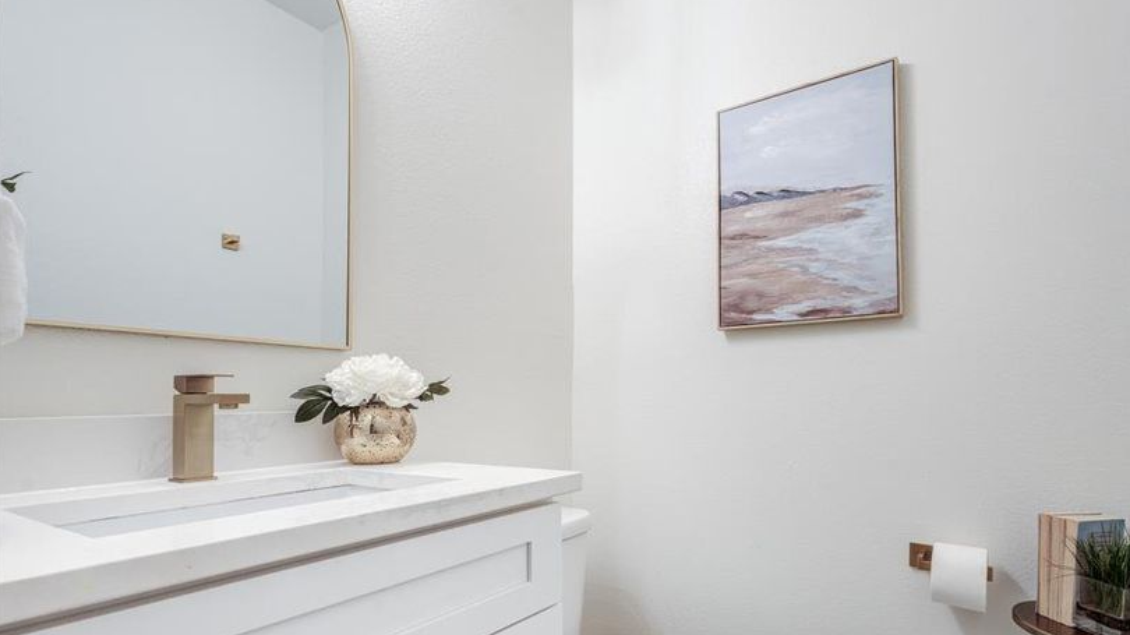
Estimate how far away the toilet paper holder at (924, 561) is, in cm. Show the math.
Edges: (908, 554), (994, 568)
Real span ≈ 19.4 cm
Span in the image = √((994 − 908)² + (568 − 554)²) = 87 px
Focal length ≈ 620 px
Depth = focal length × real span ÷ span in the image = 620 × 19.4 ÷ 87 = 138.3 cm
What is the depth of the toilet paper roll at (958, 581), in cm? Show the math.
Edges: (959, 544), (960, 608)
Real span ≈ 13.1 cm
Span in the image = √((960 − 959)² + (608 − 544)²) = 64 px
Depth = focal length × real span ÷ span in the image = 620 × 13.1 ÷ 64 = 126.9 cm
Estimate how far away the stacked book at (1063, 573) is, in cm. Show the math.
Edges: (1072, 512), (1072, 627)
Real span ≈ 20.9 cm
Span in the image = 627 − 512 = 115 px
Depth = focal length × real span ÷ span in the image = 620 × 20.9 ÷ 115 = 112.7 cm
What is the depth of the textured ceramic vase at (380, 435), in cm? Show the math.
Edges: (333, 434), (416, 434)
Real span ≈ 15.6 cm
Span in the image = 416 − 333 = 83 px
Depth = focal length × real span ÷ span in the image = 620 × 15.6 ÷ 83 = 116.5 cm
